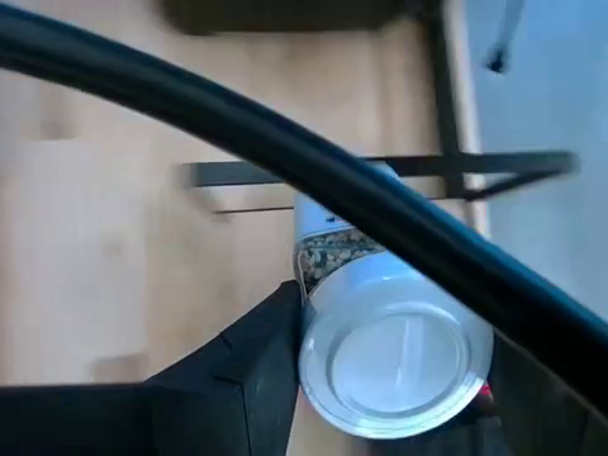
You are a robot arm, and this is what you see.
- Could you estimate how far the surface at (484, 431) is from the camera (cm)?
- 23.8 centimetres.
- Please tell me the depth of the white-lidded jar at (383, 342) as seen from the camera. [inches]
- 3.3 inches.
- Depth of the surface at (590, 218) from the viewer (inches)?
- 49.4 inches.
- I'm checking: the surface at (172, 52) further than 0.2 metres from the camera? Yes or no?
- Yes.
